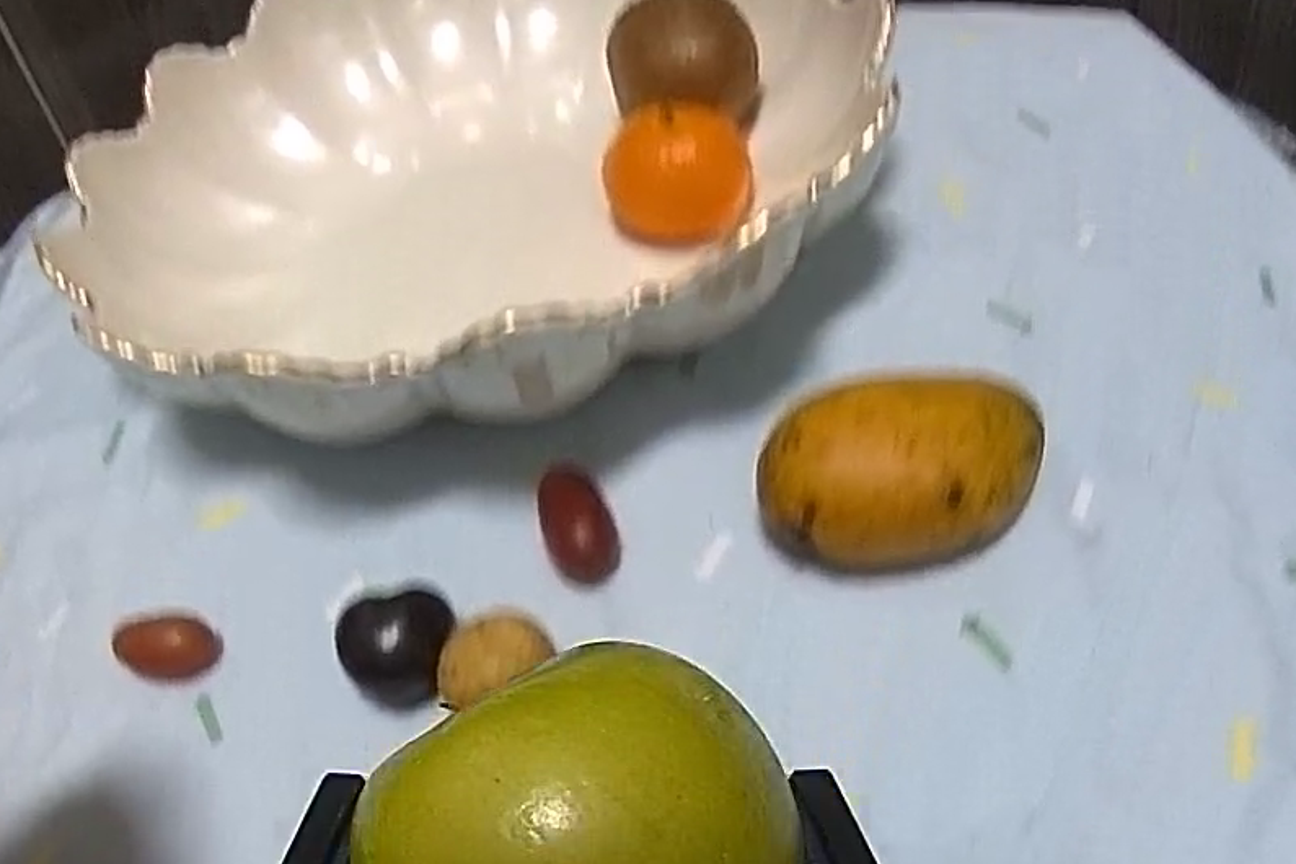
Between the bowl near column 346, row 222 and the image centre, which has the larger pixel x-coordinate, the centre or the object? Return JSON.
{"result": "the centre"}
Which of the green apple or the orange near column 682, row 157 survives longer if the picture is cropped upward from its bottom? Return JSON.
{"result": "the orange"}
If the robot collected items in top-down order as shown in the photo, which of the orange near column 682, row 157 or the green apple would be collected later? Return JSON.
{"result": "the green apple"}
